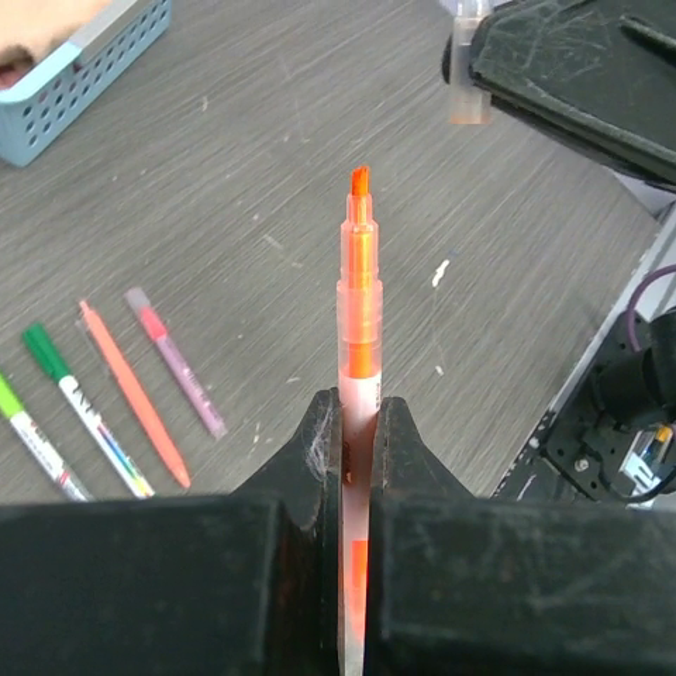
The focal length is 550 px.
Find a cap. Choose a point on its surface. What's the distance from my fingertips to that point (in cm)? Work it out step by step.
Where the fingertips would meet: pixel (352, 403), depth ≈ 14.9 cm
Cap: pixel (37, 338), depth ≈ 34.6 cm
Forward = object depth - fingertip depth = 34.6 - 14.9 = 19.7 cm
Right of the fingertips ≈ -20.3 cm
Down from the fingertips ≈ -1.8 cm
Total distance = √(forward² + right² + down²) = √(19.7² + (-20.3)² + (-1.8)²) = 28.3 cm
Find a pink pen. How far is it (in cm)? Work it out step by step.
Position in the image: (137, 299)
Edge pixels: (130, 289), (222, 436)
Size in pixels = √((222 - 130)² + (436 - 289)²) = 173 px
True size ≈ 12.0 cm
Depth = focal length · true size / size in pixels = 550 · 12.0 / 173 = 38.2 cm
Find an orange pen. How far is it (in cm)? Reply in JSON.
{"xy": [133, 393], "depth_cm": 35.7}
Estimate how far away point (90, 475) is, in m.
0.340
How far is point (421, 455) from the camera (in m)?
0.100
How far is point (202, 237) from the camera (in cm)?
42.0
